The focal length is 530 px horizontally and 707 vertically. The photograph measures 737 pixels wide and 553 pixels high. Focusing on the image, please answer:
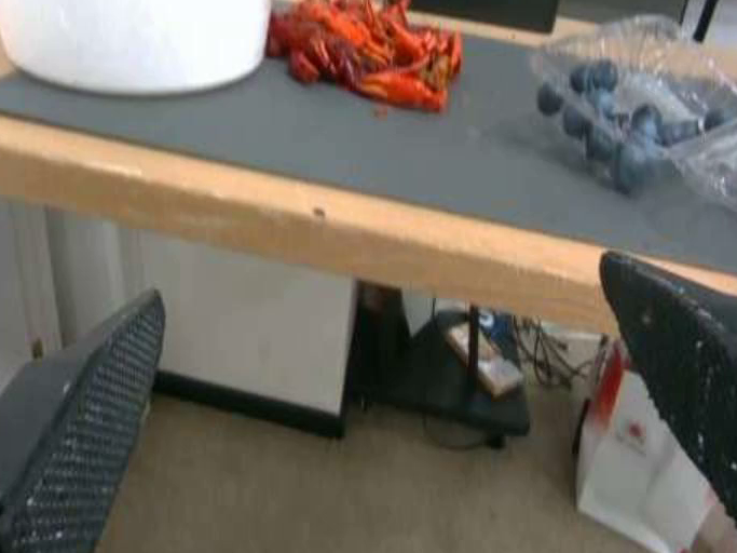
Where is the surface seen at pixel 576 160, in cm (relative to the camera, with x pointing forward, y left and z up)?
(36.4, -14.1, 5.9)

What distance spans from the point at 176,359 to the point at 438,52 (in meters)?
0.946

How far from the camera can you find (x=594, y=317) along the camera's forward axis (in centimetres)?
27.2

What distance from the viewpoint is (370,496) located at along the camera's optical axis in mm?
1129

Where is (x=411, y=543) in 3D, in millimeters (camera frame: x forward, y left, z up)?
(1069, -85, -399)

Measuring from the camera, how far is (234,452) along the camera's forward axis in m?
1.145

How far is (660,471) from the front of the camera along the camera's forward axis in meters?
1.075

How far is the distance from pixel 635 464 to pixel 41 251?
1.213 meters

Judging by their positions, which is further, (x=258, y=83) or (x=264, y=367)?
(x=264, y=367)

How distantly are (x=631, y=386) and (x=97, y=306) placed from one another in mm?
1127

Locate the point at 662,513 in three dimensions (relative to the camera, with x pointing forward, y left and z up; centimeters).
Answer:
(110.1, -58.6, -35.5)

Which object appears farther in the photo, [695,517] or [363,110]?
[695,517]

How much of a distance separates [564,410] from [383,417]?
48.2cm

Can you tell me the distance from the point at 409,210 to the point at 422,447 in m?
1.018

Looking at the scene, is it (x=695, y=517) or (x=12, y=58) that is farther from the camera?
(x=695, y=517)

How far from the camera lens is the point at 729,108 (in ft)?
1.315

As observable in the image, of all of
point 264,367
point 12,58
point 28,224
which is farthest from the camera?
point 264,367

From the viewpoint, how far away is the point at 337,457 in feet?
3.875

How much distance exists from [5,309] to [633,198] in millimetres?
1035

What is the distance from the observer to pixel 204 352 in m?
1.174

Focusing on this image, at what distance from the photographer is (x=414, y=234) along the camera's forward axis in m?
0.265

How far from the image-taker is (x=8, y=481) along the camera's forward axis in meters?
0.069

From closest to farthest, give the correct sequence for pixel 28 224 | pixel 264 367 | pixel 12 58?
1. pixel 12 58
2. pixel 28 224
3. pixel 264 367
